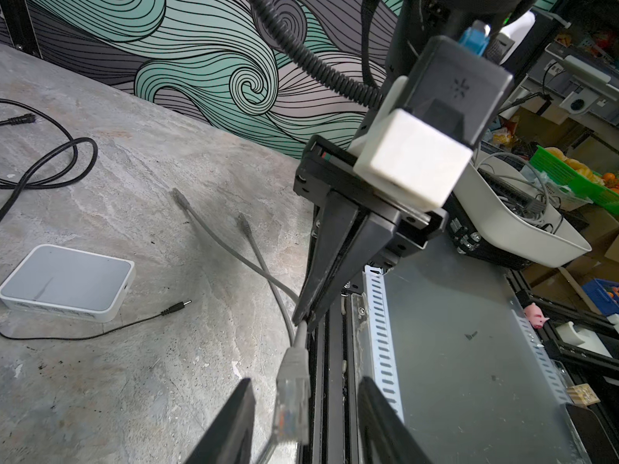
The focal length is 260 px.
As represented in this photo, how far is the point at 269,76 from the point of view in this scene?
0.621 metres

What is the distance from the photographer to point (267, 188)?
1.798ft

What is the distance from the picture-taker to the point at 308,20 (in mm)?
552

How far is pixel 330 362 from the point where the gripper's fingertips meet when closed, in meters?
0.288

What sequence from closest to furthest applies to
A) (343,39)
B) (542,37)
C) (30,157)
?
(542,37)
(30,157)
(343,39)

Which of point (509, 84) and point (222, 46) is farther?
point (222, 46)

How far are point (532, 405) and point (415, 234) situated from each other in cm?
47.8

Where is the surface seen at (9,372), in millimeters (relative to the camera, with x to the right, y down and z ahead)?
(-284, 124, 238)

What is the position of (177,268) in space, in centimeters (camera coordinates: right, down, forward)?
(-18.6, 4.9, 36.4)

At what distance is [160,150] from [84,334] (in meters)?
0.345

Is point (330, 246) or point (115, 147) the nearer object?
point (330, 246)

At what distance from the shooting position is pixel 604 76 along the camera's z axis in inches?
18.65

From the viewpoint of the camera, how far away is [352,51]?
0.583m

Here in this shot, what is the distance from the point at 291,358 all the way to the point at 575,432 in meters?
0.589

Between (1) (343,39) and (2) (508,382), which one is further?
(1) (343,39)

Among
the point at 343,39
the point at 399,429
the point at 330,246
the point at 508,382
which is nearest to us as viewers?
the point at 399,429

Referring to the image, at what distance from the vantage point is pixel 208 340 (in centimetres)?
31.9

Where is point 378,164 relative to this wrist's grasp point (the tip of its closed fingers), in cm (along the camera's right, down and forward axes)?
(2.6, -7.4, -0.3)

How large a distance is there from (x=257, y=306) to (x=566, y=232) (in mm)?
742

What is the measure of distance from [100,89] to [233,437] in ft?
2.430

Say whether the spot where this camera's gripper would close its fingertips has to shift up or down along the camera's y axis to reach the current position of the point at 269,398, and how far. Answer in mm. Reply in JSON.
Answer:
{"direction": "down", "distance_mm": 130}

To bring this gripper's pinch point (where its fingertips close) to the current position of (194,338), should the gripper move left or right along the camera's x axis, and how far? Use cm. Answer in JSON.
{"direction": "left", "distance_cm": 13.9}

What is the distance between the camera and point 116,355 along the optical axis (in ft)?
0.904

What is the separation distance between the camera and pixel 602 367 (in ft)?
1.776

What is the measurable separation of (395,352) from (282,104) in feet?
1.885

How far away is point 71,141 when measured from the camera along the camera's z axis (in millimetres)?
413

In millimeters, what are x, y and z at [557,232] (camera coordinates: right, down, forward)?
(605, 2, 645)
